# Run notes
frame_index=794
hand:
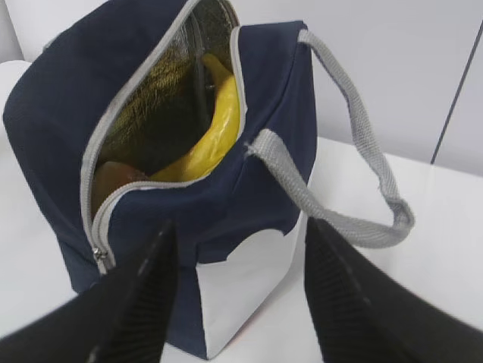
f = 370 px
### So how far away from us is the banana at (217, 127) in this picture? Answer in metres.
About 0.345 m.

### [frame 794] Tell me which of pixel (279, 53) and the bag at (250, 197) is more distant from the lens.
Pixel (279, 53).

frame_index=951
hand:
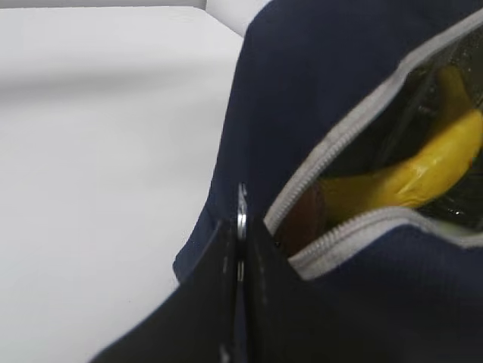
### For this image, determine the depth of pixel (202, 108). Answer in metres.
About 0.470 m.

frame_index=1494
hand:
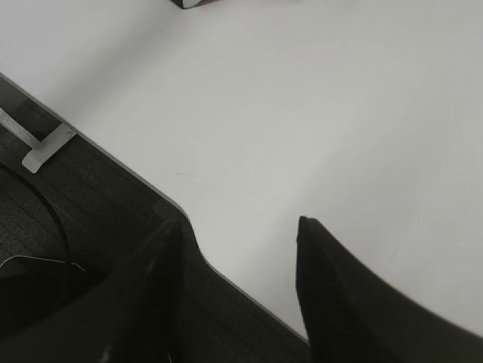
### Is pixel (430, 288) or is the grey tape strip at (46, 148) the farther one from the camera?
The grey tape strip at (46, 148).

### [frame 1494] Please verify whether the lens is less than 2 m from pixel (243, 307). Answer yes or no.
Yes.

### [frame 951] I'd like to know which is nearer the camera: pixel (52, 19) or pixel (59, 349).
Pixel (59, 349).

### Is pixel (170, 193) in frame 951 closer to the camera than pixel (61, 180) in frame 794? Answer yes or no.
No.

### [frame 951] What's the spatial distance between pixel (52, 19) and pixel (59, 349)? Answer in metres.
About 0.548 m.

